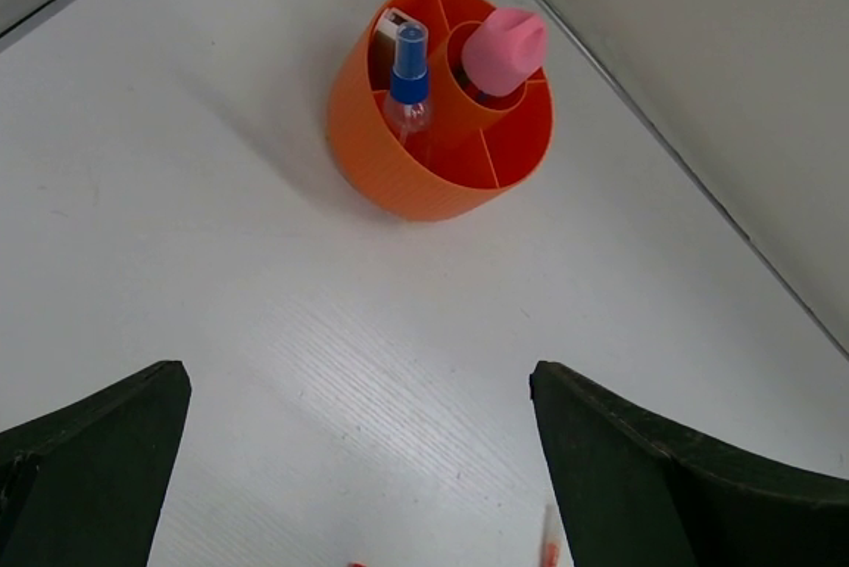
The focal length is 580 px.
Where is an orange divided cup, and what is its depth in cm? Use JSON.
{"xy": [514, 148], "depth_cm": 42.1}
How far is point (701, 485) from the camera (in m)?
0.07
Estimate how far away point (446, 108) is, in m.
0.36
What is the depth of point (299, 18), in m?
0.45
